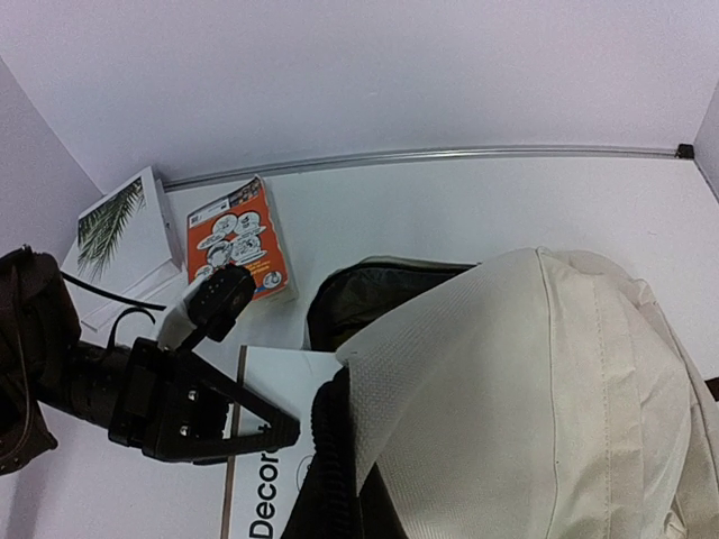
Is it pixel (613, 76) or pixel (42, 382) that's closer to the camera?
pixel (42, 382)
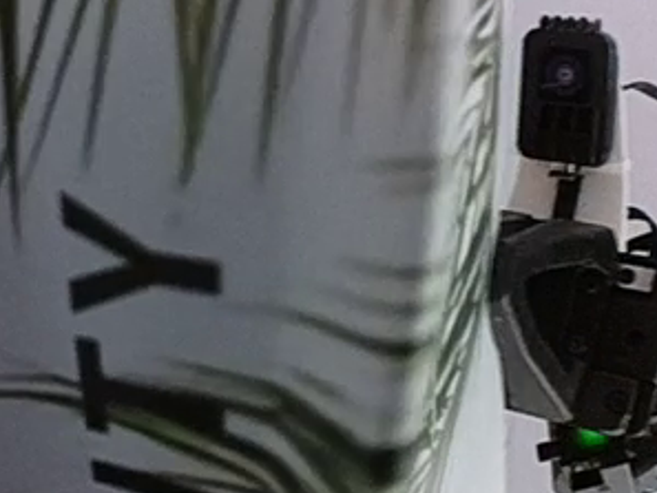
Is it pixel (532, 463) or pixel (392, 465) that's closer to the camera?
pixel (392, 465)
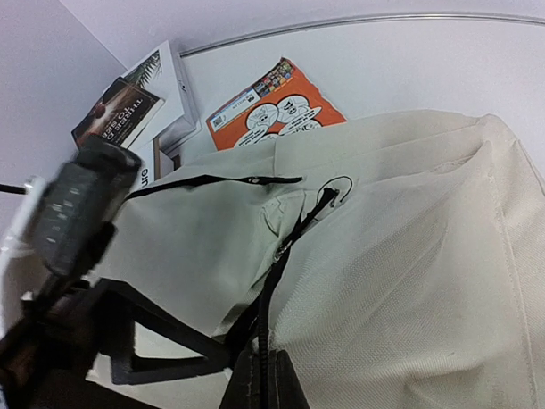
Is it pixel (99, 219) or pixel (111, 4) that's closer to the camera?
pixel (99, 219)
